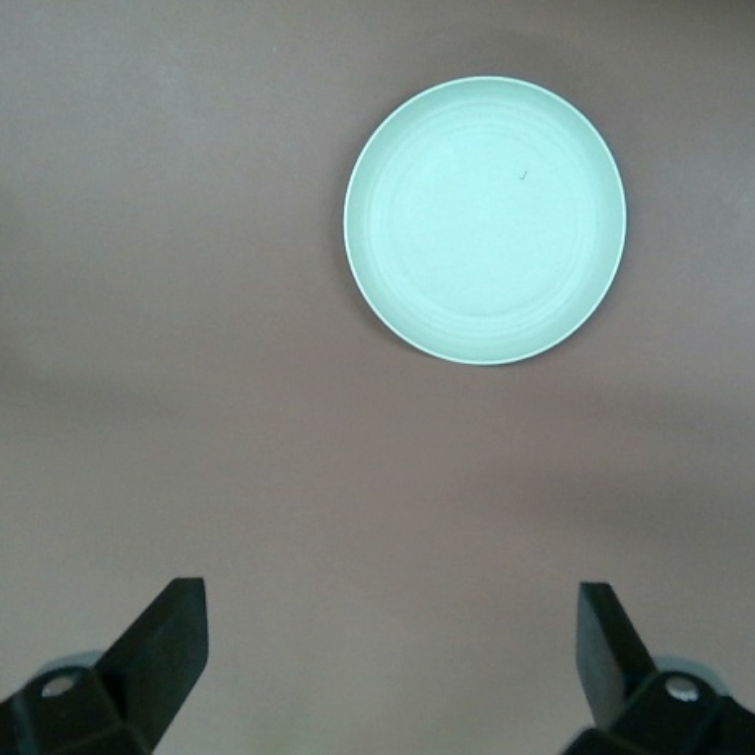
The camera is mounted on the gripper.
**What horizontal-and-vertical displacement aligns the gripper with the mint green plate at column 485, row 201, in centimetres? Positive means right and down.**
(5.2, -15.3)

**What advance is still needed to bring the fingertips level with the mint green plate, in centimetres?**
37.2

